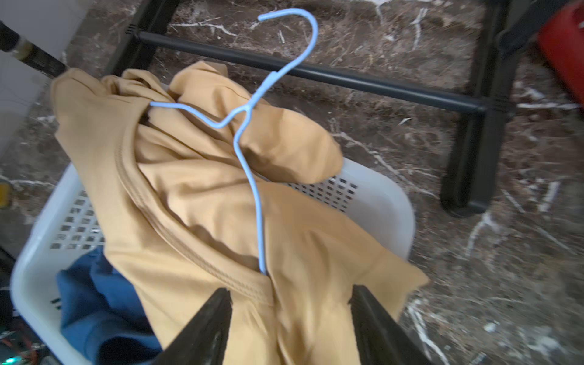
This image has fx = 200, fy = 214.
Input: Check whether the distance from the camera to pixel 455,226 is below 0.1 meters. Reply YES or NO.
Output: NO.
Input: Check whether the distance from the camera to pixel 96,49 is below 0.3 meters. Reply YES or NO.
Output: NO.
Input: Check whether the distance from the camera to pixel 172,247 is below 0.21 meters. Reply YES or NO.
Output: YES.
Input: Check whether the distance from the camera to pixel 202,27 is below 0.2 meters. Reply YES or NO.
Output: NO.
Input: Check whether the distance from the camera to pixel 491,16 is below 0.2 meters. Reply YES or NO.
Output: NO.
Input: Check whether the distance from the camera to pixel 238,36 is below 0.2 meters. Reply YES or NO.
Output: NO.
